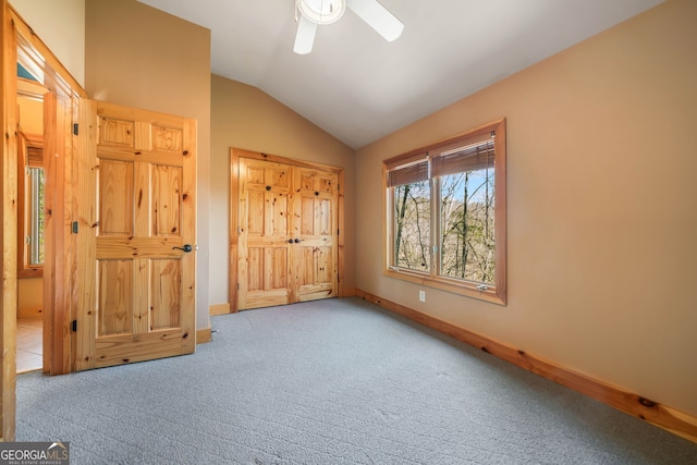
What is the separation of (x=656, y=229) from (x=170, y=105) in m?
3.71

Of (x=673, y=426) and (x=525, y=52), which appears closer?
(x=673, y=426)

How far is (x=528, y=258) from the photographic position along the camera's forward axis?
84.1 inches

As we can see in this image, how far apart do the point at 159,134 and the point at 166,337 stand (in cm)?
172

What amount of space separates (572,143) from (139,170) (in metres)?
3.31

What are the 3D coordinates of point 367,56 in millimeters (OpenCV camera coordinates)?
(184, -1700, 2564)

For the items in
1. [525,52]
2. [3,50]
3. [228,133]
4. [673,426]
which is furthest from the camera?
[228,133]

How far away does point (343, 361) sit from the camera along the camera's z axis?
2227 millimetres

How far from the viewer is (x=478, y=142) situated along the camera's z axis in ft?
8.21

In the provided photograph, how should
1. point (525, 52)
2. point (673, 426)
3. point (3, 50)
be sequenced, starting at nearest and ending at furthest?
point (3, 50), point (673, 426), point (525, 52)

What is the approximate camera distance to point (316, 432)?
1415mm

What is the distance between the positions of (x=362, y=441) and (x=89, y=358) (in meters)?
2.15

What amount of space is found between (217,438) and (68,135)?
2.37 metres

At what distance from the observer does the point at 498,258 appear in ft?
7.66

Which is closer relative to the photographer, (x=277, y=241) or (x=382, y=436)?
(x=382, y=436)

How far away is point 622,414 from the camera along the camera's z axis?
158 centimetres

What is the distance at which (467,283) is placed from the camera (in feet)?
8.70

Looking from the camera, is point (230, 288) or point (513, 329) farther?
point (230, 288)

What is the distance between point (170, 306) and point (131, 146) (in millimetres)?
1361

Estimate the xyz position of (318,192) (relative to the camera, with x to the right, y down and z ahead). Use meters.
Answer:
(-0.47, -0.64, 4.20)

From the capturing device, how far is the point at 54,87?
1864 millimetres

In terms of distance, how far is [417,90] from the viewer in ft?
9.00

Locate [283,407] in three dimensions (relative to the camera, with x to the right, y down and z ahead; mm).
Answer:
(-395, 1068, 1620)
